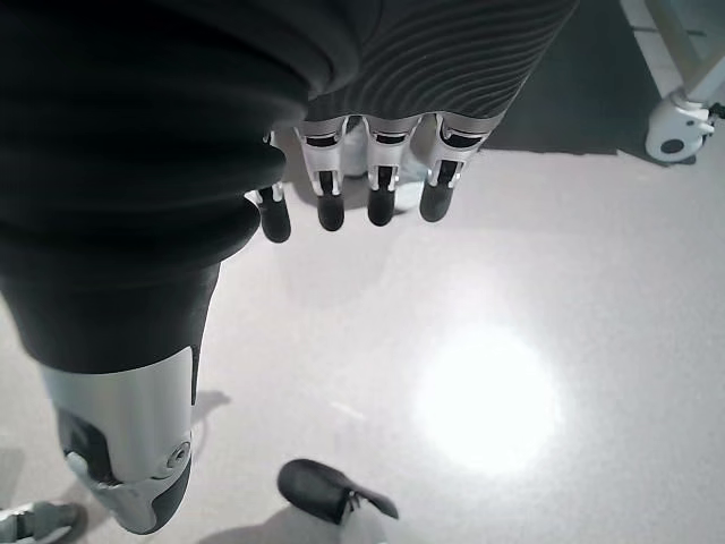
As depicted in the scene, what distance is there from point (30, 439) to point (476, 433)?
73.9cm

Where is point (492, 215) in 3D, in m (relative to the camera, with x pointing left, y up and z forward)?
(-0.263, 0.119, 0.684)

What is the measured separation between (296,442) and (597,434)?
0.48m

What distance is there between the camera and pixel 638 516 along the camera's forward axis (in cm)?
50.9

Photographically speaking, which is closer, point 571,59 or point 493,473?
point 493,473

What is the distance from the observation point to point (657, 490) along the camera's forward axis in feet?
1.70

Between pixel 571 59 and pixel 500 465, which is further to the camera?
pixel 571 59

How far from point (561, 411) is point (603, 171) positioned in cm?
48.2

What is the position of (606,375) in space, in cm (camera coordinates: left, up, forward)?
(-40.9, -16.2, 57.6)

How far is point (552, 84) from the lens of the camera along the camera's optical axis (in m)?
0.78

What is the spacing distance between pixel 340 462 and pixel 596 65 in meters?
1.00

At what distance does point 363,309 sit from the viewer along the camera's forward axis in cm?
64.2

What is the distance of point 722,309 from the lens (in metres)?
0.60

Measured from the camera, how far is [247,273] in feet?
2.21

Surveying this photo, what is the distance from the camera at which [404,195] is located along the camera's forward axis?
26.86 inches

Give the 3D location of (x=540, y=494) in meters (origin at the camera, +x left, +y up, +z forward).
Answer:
(-0.276, -0.327, 0.528)

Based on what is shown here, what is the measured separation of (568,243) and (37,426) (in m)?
0.99

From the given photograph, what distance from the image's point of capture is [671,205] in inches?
26.56

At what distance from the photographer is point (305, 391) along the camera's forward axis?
60.2cm

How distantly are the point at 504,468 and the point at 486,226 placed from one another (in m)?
0.42
